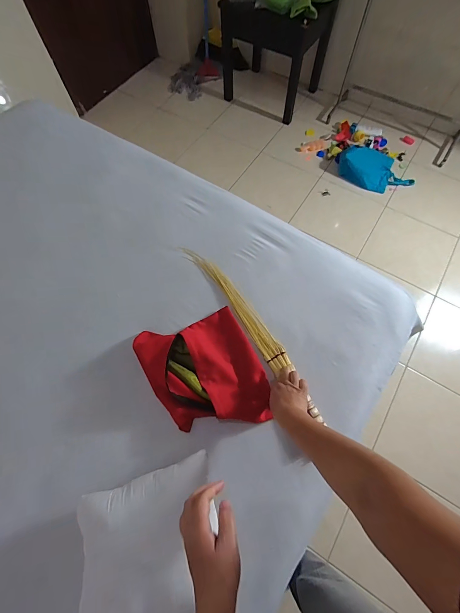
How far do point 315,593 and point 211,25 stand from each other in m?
2.708

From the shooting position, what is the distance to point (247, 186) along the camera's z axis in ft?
5.250

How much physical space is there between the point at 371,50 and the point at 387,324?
176.3 cm

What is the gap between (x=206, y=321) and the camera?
74.2 cm

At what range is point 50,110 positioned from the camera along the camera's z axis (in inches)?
42.97

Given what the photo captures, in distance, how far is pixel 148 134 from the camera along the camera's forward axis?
183.7 centimetres

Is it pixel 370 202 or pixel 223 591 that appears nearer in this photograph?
pixel 223 591

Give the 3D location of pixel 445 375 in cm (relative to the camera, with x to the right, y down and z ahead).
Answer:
(91.3, 29.2, 124.8)

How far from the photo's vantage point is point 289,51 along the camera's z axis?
1.562 metres

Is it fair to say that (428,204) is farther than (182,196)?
Yes

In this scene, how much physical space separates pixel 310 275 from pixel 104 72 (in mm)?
2049

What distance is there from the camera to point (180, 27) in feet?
6.464

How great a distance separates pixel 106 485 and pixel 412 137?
217.5 centimetres

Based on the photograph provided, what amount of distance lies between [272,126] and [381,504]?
203.9 cm

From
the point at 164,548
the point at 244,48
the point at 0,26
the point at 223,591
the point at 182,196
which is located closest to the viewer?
the point at 223,591

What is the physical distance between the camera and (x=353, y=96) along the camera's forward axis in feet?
5.959

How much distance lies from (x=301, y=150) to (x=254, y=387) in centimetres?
159.3

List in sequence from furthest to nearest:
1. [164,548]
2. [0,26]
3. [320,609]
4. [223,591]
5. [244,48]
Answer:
[244,48] > [0,26] > [320,609] > [164,548] > [223,591]

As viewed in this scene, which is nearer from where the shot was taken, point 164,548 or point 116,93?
point 164,548

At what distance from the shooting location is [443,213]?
63.51 inches

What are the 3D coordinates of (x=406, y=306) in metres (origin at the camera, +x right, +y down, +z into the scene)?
(0.464, -0.001, 0.776)

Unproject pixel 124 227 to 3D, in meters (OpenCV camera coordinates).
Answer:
(-0.291, -0.217, 0.811)

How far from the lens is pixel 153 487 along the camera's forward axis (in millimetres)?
548
